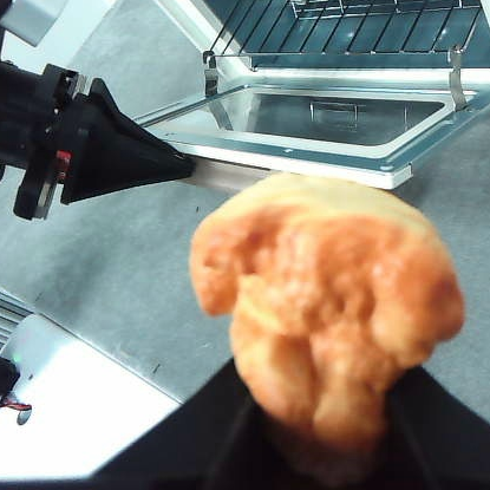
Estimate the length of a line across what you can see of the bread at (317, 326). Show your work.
True size ≈ 3.9 cm
Edge pixels: (238, 370), (449, 255)
Size in pixels = sqrt((449 - 238)^2 + (370 - 255)^2) = 240 px
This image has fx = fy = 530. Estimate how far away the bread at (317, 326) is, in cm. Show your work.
Depth = focal length * true size / size in pixels = 530 * 3.9 / 240 = 8.6 cm
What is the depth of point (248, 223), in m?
0.085
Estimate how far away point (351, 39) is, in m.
0.518
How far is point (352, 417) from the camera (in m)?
0.079
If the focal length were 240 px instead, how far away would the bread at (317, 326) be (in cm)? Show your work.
Depth = focal length * true size / size in pixels = 240 * 3.9 / 240 = 3.9 cm
